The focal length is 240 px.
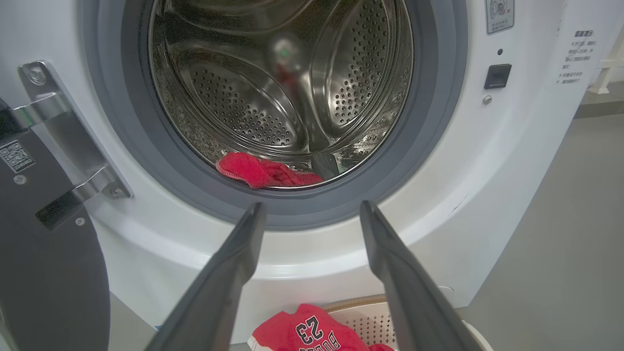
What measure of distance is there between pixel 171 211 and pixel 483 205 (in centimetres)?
37.5

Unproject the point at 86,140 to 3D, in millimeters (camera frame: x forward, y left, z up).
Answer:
(210, 209, 44)

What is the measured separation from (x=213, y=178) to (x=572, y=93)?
14.93 inches

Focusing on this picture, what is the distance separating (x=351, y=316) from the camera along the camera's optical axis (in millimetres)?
398

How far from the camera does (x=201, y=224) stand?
0.969 ft

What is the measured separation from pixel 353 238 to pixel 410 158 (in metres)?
0.14

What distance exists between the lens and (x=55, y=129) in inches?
7.53

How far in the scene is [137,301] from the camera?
13.41 inches

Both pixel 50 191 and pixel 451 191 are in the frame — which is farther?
pixel 451 191

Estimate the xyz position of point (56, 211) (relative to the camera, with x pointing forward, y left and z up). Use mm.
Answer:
(192, 220, -21)

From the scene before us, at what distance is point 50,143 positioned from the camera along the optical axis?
189 millimetres

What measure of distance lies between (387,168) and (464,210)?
11.1 centimetres

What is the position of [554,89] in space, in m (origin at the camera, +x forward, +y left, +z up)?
(0.202, -0.219, 0.088)

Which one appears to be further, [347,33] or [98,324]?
[347,33]

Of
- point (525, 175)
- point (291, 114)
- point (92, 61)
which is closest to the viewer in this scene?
point (92, 61)

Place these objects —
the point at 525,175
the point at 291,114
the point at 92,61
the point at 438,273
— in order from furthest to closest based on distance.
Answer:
the point at 291,114 > the point at 438,273 > the point at 525,175 > the point at 92,61

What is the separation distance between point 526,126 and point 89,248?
434 millimetres

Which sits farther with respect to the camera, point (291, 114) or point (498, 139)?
point (291, 114)

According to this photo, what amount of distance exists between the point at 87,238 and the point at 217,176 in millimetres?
140

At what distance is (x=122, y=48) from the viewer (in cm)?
18.3

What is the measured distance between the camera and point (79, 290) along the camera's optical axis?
200mm

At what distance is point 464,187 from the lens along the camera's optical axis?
28.0cm

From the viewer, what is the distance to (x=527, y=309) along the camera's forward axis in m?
0.48
